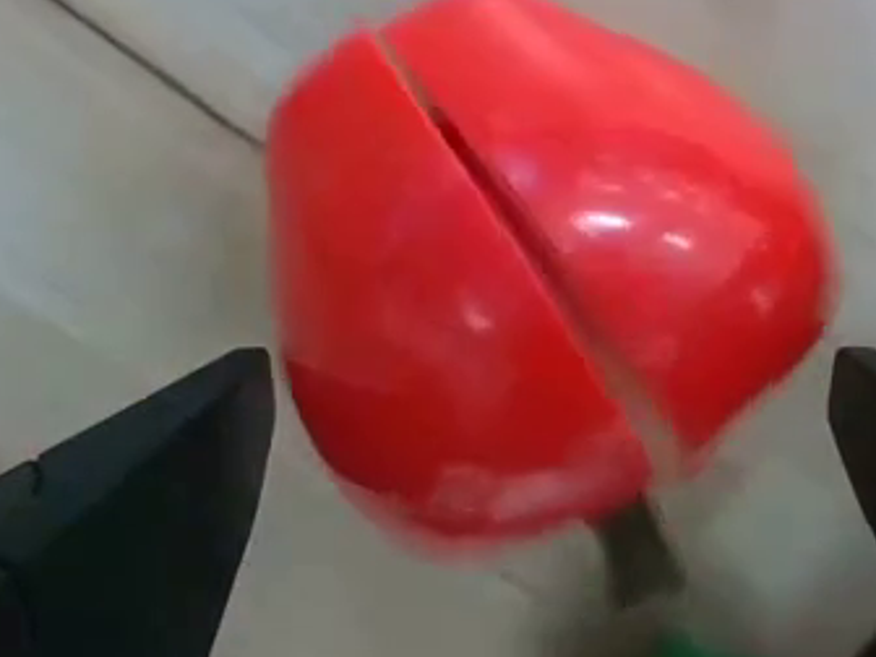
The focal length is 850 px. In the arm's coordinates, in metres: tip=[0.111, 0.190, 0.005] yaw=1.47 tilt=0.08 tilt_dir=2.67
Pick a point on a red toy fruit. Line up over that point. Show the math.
Red toy fruit: pixel (538, 267)
Spot straight below the gripper: (581, 384)
Offset right in the image ≈ -0.008 m
Offset up in the image ≈ 0.025 m
Image right, in the arm's axes = (cos(yaw), sin(yaw)) = (cos(1.47), sin(1.47)) = (0.101, 0.995)
Image up, in the arm's axes = (-sin(yaw), cos(yaw)) = (-0.995, 0.101)
Move = offset right × image right + offset up × image up = -0.008 × (0.101, 0.995) + 0.025 × (-0.995, 0.101) = (-0.026, -0.005) m
Target = tip + move = (0.111, 0.190) + (-0.026, -0.005) = (0.085, 0.185) m
Length of the move = √((-0.026)² + (-0.005)²) = 0.026 m
Lined up before moving (within 0.02 m)? 0.026 ≥ 0.02, so no
